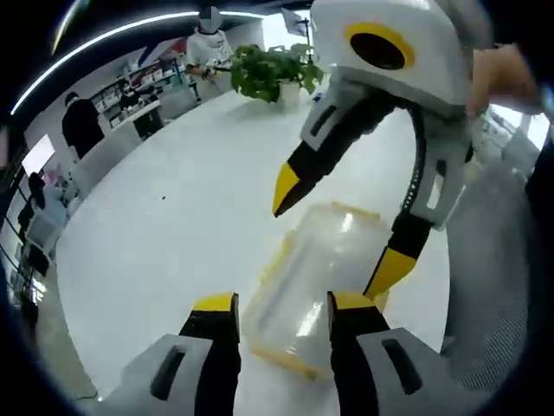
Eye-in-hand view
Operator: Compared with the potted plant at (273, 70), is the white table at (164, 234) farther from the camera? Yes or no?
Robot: No.
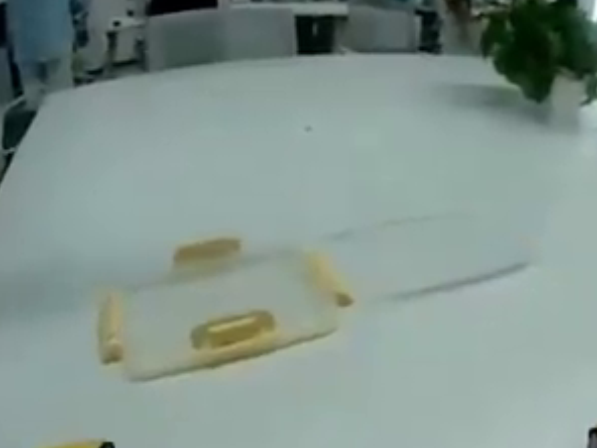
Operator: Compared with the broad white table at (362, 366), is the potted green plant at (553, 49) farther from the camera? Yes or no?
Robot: Yes.
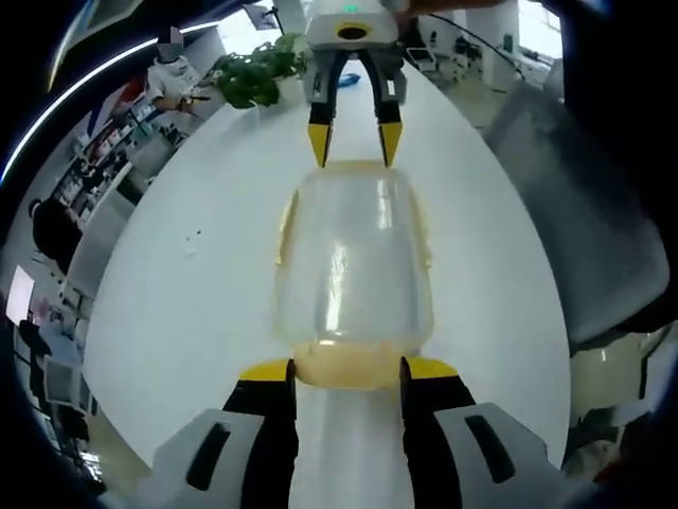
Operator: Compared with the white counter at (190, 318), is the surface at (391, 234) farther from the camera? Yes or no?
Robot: No.
